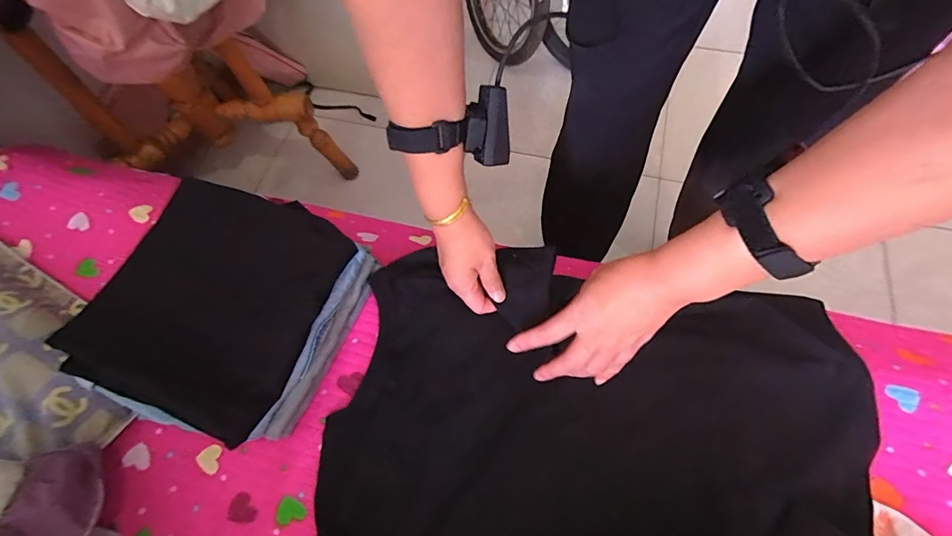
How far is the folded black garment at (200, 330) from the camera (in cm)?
46.8
